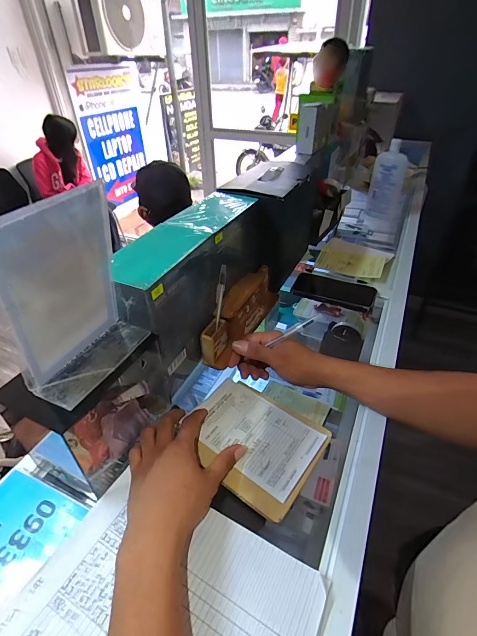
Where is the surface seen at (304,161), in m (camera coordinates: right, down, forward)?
(0.169, -0.400, 0.878)

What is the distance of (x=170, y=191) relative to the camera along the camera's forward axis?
42.93 inches

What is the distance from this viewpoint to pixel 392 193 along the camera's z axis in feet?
3.420

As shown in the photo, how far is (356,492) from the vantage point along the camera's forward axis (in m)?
0.392

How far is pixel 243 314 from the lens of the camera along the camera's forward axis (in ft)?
1.916

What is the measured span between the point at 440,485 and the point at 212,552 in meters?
1.545

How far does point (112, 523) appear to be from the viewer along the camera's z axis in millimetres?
366

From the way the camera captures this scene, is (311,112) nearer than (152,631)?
No

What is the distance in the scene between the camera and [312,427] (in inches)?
18.08

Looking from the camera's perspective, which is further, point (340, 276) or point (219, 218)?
point (340, 276)

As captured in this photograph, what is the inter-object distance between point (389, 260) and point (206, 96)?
204.3 centimetres

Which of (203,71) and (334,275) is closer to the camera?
(334,275)

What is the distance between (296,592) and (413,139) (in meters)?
2.314

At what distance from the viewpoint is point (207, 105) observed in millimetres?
2326

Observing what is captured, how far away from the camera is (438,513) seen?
1445 millimetres

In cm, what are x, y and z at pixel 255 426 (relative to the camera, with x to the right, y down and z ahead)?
(2.3, 14.5, 45.9)

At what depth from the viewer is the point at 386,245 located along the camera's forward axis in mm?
1506

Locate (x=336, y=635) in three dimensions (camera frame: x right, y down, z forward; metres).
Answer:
(0.087, 0.281, 0.303)

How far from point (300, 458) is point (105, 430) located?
0.237 meters

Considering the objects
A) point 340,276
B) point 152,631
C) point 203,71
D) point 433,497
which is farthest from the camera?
point 203,71

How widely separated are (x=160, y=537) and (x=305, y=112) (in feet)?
2.865

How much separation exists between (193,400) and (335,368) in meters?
0.623

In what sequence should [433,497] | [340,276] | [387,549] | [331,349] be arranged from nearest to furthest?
[340,276] < [331,349] < [387,549] < [433,497]
